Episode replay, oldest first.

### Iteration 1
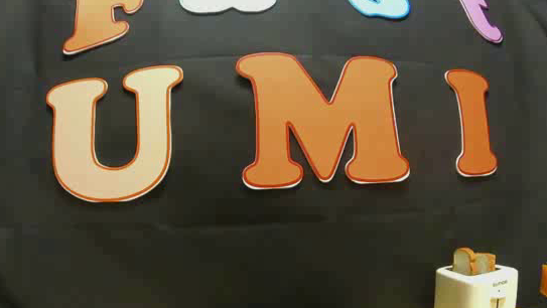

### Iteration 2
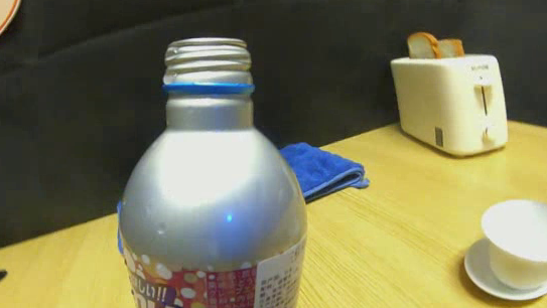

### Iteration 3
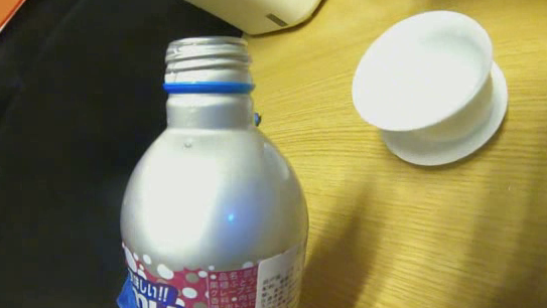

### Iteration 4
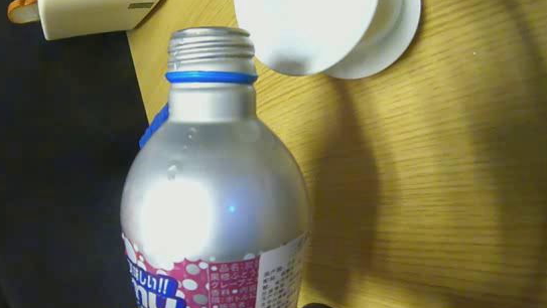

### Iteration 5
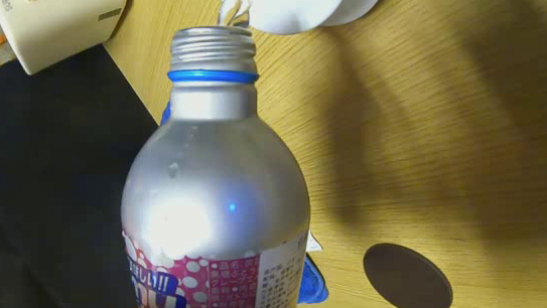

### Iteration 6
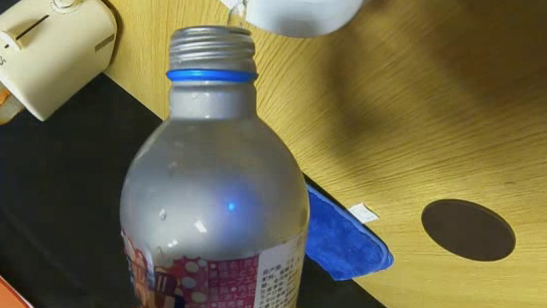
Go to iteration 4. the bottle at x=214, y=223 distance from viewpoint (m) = 0.079
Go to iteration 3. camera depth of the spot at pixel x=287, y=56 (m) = 0.366
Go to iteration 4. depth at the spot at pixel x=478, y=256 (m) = 0.124
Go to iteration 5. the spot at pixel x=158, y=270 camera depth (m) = 0.082
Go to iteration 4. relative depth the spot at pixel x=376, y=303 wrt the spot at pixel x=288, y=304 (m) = 0.080
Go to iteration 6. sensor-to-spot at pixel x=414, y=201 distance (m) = 0.257
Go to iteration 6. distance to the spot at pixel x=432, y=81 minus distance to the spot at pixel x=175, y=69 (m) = 0.073
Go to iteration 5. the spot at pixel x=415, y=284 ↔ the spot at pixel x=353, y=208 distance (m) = 0.093
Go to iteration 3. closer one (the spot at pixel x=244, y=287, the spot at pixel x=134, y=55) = spot at pixel x=244, y=287
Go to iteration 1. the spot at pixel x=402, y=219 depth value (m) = 0.560
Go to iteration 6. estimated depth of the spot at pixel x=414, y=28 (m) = 0.143
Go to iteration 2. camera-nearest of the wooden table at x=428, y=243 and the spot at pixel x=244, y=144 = spot at pixel x=244, y=144
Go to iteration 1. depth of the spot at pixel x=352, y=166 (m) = 0.545
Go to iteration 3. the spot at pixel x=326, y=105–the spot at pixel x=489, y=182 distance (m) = 0.158
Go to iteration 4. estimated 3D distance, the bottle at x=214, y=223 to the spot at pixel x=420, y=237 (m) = 0.120
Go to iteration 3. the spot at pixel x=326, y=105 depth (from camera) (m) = 0.268
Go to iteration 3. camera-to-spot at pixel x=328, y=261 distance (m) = 0.188
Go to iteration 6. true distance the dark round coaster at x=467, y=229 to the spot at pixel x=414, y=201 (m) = 0.059
